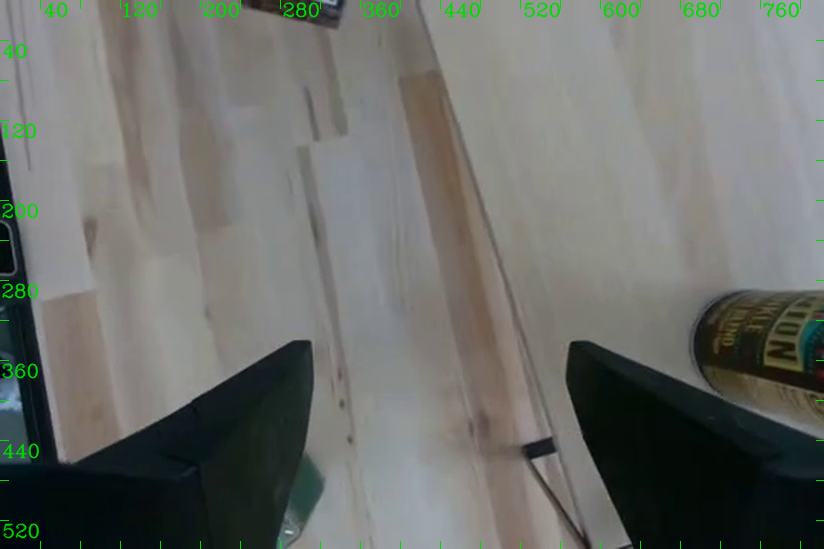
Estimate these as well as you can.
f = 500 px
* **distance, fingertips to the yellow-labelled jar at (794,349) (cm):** 12.1
